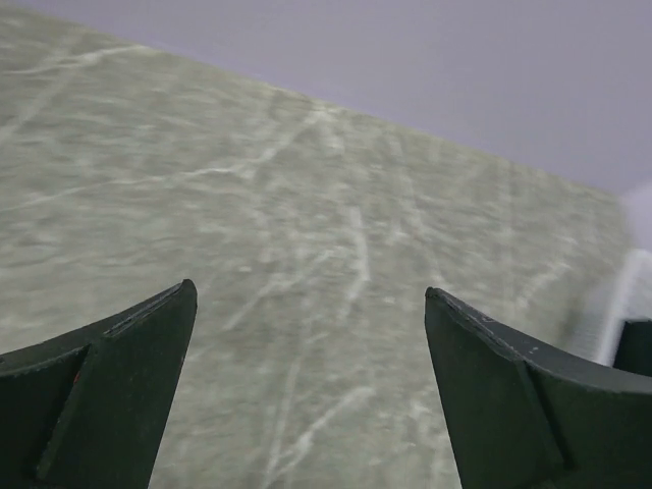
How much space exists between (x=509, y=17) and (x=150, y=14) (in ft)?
1.40

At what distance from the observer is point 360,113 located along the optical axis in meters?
0.59

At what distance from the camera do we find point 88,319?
1.125 ft

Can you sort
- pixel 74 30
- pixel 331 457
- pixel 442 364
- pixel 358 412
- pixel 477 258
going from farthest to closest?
pixel 477 258, pixel 74 30, pixel 358 412, pixel 331 457, pixel 442 364

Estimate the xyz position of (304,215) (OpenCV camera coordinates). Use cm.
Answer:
(-2.4, -3.8, 47.9)

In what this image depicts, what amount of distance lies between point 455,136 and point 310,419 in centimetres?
50.0

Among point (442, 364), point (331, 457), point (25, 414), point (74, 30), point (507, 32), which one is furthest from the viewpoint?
point (507, 32)

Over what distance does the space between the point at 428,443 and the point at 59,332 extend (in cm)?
37.6

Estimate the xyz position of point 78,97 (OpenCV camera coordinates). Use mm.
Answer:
(-261, -159, 420)

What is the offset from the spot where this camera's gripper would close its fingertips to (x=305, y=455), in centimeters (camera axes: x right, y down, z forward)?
(-1.2, 17.8, 22.3)

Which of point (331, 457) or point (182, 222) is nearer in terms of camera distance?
point (331, 457)

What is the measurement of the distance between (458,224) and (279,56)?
34.1 centimetres

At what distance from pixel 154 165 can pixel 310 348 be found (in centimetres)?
25.6

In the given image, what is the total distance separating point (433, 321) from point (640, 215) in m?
0.92

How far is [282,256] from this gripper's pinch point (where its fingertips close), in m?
0.30

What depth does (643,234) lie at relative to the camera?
806mm

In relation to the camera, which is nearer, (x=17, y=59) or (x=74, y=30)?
(x=17, y=59)

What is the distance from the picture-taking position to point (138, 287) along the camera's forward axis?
0.37 m

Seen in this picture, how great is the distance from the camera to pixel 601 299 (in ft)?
2.03

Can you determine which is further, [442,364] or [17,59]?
[17,59]

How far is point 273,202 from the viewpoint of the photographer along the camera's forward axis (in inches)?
18.43

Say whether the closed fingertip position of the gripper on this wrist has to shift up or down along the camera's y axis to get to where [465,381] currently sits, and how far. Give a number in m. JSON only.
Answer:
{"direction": "down", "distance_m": 0.018}

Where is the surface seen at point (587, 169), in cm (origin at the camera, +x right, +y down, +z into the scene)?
(50.2, -14.8, 75.4)

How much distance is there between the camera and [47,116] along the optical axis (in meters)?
0.40

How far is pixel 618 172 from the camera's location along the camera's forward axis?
2.520 feet

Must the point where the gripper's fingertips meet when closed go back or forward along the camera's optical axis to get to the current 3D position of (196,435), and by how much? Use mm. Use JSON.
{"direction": "forward", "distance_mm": 192}

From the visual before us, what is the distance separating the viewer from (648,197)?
810 millimetres
